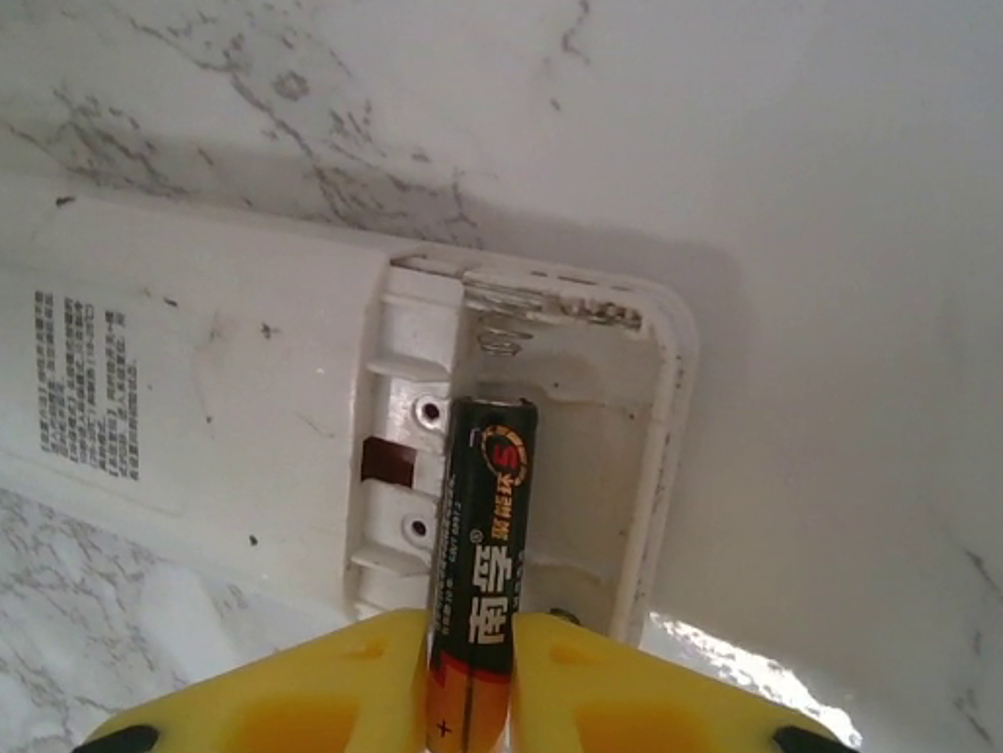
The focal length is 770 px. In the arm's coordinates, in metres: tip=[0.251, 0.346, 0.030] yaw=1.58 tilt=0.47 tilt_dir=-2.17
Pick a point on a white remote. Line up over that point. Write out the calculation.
White remote: pixel (172, 387)
Where the gripper would land: (469, 650)
Offset right in the picture ≈ -0.044 m
Offset up in the picture ≈ 0.028 m
Picture right, in the arm's axes = (cos(yaw), sin(yaw)) = (cos(1.58), sin(1.58)) = (-0.009, 1.000)
Picture up, in the arm's axes = (-sin(yaw), cos(yaw)) = (-1.000, -0.009)
Move = offset right × picture right + offset up × picture up = -0.044 × (-0.009, 1.000) + 0.028 × (-1.000, -0.009) = (-0.028, -0.044) m
Target = tip + move = (0.251, 0.346) + (-0.028, -0.044) = (0.223, 0.302) m
Distance to move = √((-0.028)² + (-0.044)²) = 0.052 m
Lined up before the move (within 0.02 m)? 0.052 ≥ 0.02, so no
